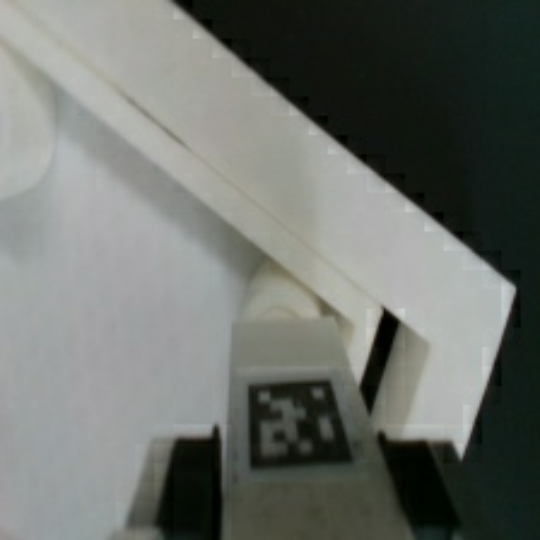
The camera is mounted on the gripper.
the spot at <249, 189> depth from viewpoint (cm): 12
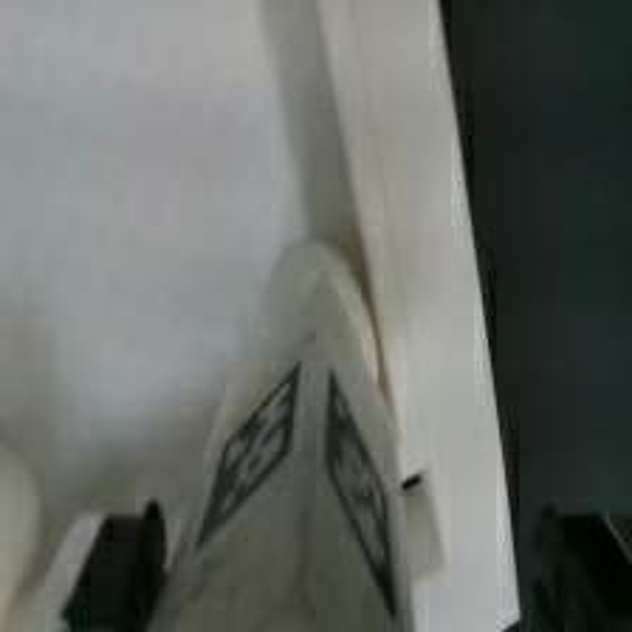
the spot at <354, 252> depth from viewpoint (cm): 14
